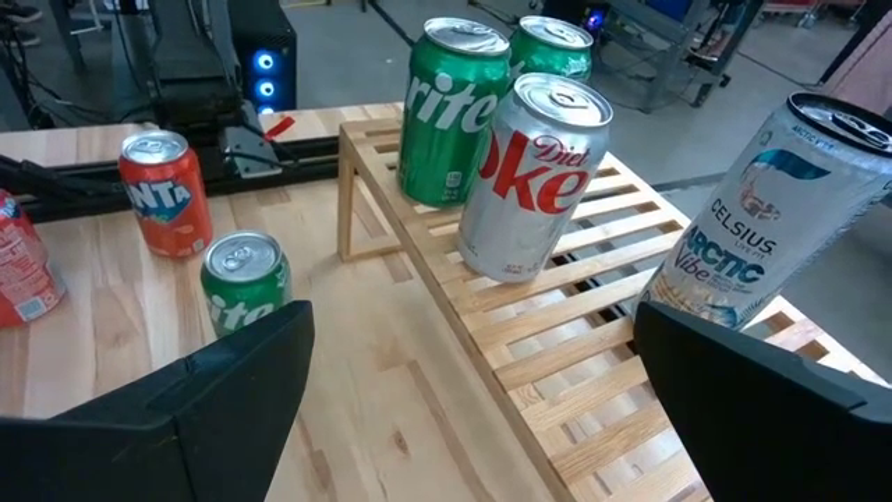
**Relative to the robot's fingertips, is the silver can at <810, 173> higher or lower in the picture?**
higher

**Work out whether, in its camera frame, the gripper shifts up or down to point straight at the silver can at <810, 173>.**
up

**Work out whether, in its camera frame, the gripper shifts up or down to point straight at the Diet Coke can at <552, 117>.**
up

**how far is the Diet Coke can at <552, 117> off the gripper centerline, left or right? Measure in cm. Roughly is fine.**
4 centimetres right

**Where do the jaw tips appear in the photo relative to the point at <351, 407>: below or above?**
above

